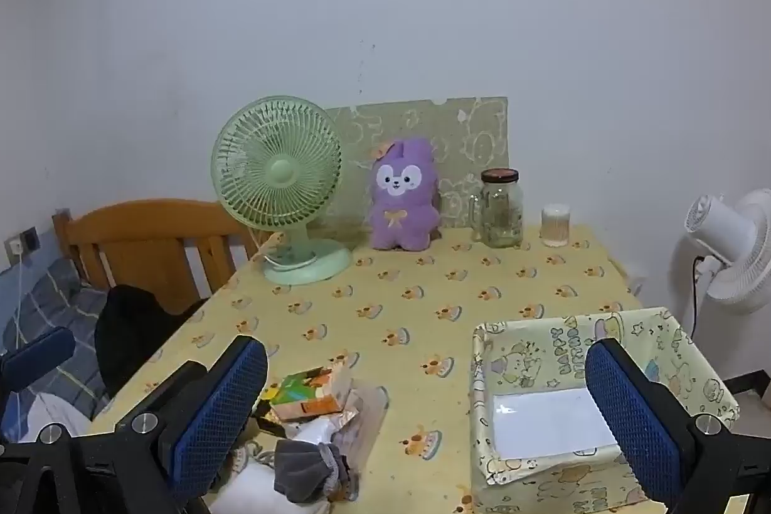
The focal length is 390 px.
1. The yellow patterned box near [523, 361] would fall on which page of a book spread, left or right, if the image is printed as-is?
right
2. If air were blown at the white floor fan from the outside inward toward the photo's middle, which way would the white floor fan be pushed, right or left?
left
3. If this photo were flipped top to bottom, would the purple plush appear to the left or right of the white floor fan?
left
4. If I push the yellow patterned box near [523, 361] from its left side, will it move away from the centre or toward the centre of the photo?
away from the centre
